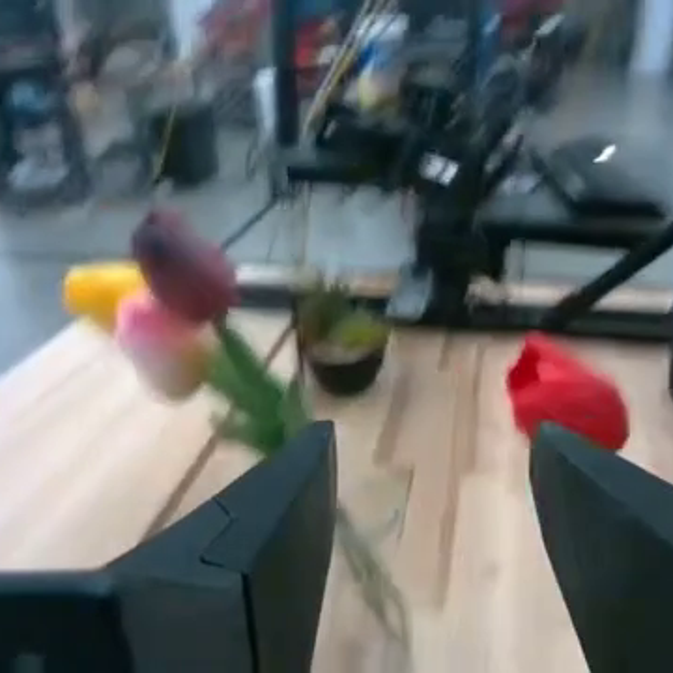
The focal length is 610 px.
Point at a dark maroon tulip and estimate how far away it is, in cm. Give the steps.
Pixel: (186, 270)
Edges: (140, 226), (225, 311)
Apparent size = √((225 - 140)² + (311 - 226)²) = 120 px
True size ≈ 4.3 cm
Depth = focal length × true size / apparent size = 610 × 4.3 / 120 = 21.9 cm
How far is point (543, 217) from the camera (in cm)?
104.0
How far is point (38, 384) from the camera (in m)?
0.462
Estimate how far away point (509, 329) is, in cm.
85.0
